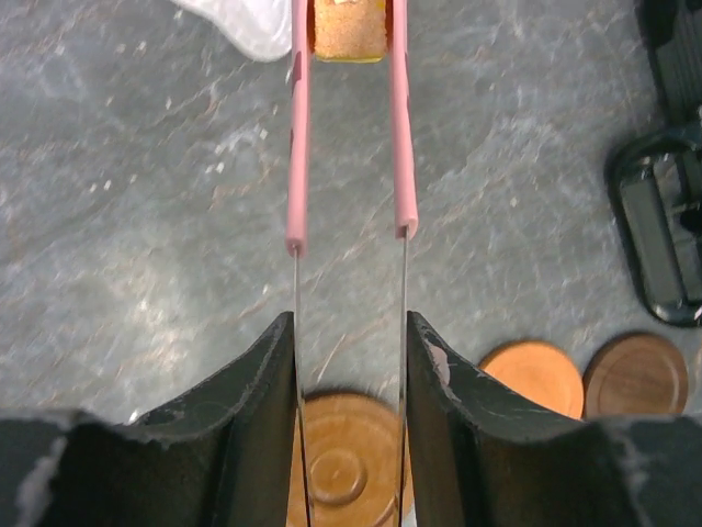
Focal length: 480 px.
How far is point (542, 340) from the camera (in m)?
0.327
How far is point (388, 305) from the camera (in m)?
0.300
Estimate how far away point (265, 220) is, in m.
0.278
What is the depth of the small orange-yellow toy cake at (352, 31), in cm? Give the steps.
Actual size ≈ 2.4 cm
Edges: (313, 31), (386, 31)
Size in pixels = 386 - 313 = 73 px
Distance from the camera = focal length · actual size / size in pixels = 480 · 2.4 / 73 = 15.8 cm
